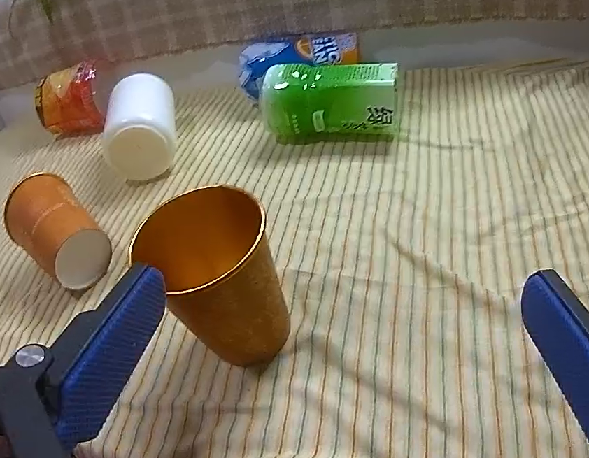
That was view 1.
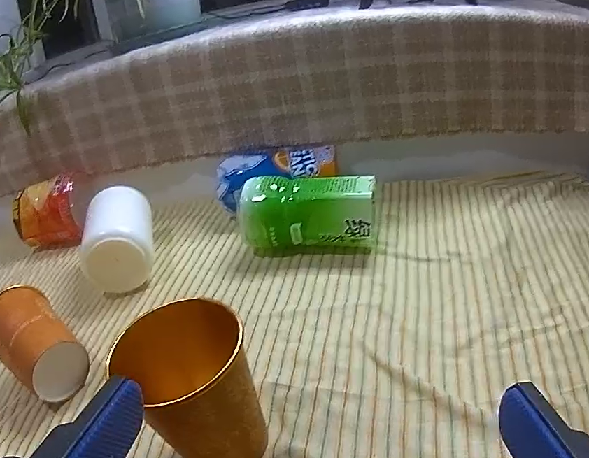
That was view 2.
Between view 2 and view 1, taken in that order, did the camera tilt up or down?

down

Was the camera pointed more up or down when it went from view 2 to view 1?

down

